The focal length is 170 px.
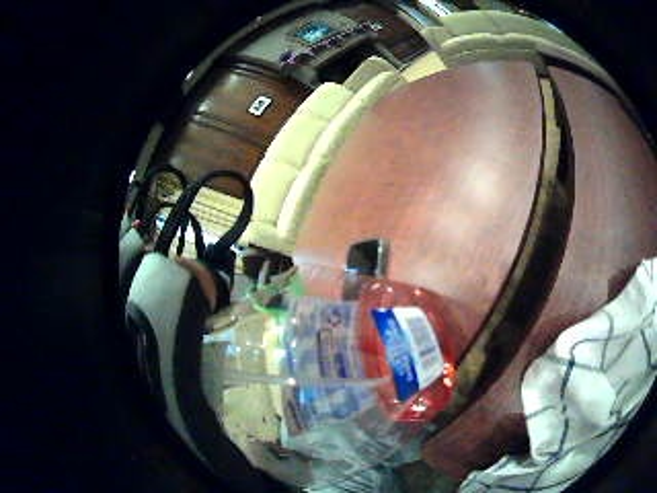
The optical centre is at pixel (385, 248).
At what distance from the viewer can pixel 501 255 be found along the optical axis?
0.13 meters

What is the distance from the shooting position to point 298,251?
1.726ft

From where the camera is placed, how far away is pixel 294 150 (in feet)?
2.13

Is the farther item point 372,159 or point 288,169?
point 288,169

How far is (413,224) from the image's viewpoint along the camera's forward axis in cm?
21.5

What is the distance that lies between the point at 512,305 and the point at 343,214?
717mm

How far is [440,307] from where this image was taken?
13.9 centimetres

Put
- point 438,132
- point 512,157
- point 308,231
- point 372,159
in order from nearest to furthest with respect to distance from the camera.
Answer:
point 512,157
point 438,132
point 372,159
point 308,231

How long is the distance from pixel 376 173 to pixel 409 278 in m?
0.23

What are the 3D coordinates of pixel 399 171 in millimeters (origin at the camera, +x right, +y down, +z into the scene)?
(24, -132, 268)

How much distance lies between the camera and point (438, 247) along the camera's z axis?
181 mm

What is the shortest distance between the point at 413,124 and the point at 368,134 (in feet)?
0.64

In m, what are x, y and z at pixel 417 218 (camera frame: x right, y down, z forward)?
(0.042, -0.038, 0.213)

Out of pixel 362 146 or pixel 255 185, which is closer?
pixel 362 146

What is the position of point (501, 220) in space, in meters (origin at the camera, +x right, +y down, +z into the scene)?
(0.113, -0.027, 0.136)

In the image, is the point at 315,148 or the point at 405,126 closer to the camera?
the point at 405,126

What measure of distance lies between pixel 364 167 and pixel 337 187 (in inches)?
4.45

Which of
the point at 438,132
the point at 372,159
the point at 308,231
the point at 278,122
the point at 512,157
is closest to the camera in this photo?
the point at 512,157

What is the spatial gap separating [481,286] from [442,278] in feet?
0.14

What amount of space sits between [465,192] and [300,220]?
27.85 inches

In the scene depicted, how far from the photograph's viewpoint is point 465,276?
15.1 centimetres

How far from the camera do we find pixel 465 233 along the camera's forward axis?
0.533 ft

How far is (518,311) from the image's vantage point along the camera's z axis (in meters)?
0.51
